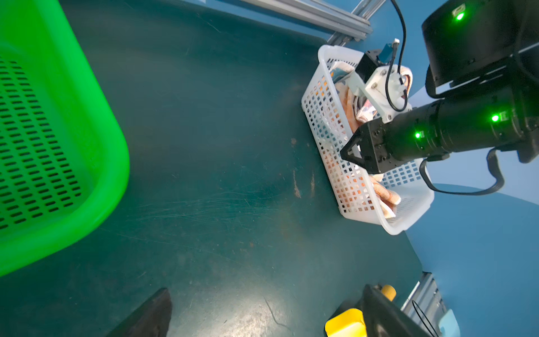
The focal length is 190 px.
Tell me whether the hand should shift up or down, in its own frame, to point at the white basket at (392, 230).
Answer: Down.
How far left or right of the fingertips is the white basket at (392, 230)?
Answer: Right by 0.220 m.
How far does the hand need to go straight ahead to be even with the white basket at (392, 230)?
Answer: Roughly 0.188 m.
